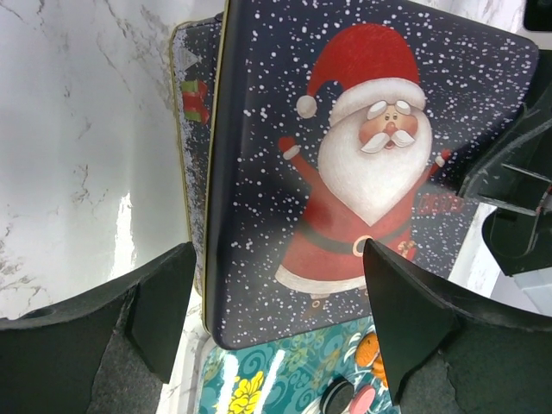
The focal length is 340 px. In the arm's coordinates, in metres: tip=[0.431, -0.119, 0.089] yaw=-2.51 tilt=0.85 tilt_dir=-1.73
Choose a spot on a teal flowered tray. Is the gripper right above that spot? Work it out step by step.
Teal flowered tray: at (279, 377)
Going straight down, the gripper lands at: (274, 248)
Offset right in the picture: about 0.066 m
Offset up in the picture: about -0.181 m
Picture right, in the arm's axes = (cos(yaw), sin(yaw)) = (cos(-2.51), sin(-2.51)) = (-0.807, -0.590)
Picture up, in the arm's axes = (-sin(yaw), cos(yaw)) = (0.590, -0.807)
Move = offset right * picture right + offset up * picture up = 0.066 * (-0.807, -0.590) + (-0.181) * (0.590, -0.807) = (-0.160, 0.107) m
Goal = tip + move = (0.431, -0.119) + (-0.160, 0.107) = (0.271, -0.012) m
Distance to move = sqrt((-0.160)^2 + 0.107^2) = 0.192 m
Lined up (within 0.02 m)? 0.192 >= 0.02, so no
